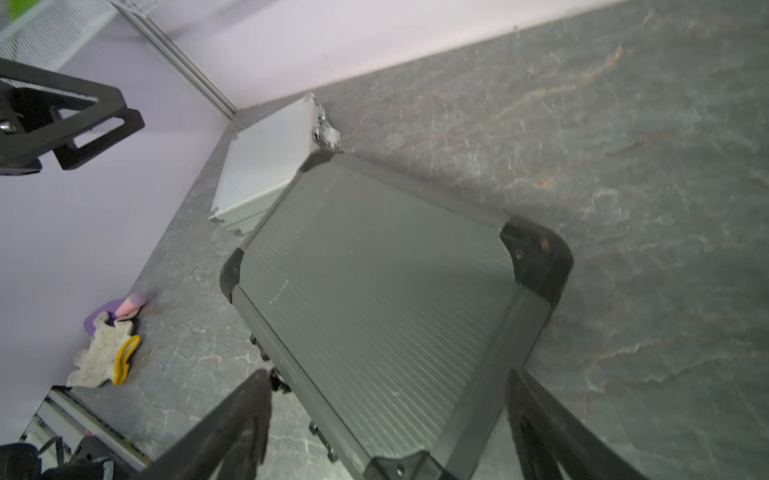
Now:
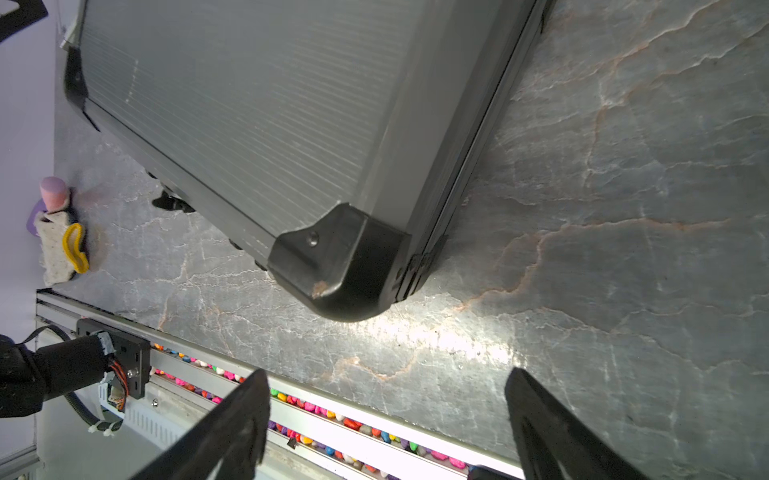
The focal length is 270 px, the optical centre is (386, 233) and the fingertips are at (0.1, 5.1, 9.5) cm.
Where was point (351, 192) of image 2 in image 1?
[432, 444]
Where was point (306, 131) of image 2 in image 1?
[404, 387]
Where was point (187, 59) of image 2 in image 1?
[326, 298]
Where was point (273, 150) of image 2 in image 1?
[378, 389]
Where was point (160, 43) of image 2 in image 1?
[309, 279]
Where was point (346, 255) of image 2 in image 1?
out of view
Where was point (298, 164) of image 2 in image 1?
[395, 407]
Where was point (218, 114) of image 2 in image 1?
[341, 345]
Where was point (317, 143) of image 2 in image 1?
[411, 399]
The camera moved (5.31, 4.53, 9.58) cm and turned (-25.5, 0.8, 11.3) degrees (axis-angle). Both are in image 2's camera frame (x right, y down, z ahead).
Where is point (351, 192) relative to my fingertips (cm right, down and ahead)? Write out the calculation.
Match in image 1: (432, 444)
Lens distortion: small, but non-square pixels can throw off triangulation
Depth by eye ≈ 10.2 cm
Right of the camera = (x - centre x) * depth / focal length = (351 - 386) * 10.2 / 270 = -1.3 cm
Down from the camera = (y - centre y) * depth / focal length = (192 - 233) * 10.2 / 270 = -1.5 cm
From the fingertips = (right, down, depth) - fingertips = (-1.3, -1.5, 10.2) - (0.1, 5.1, 9.5) = (-1.4, -6.6, 0.7) cm
Between the fingers? no
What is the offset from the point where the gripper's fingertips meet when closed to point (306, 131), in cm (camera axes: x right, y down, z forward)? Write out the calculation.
Match in image 1: (404, 387)
Lens distortion: small, but non-square pixels can throw off triangulation
Depth by eye ≈ 11.2 cm
Right of the camera ≈ -3.4 cm
Down from the camera ≈ -4.0 cm
From the fingertips = (right, down, depth) - fingertips = (-3.4, -4.0, 11.2) - (0.1, 5.1, 9.5) = (-3.5, -9.1, 1.7) cm
Between the fingers? no
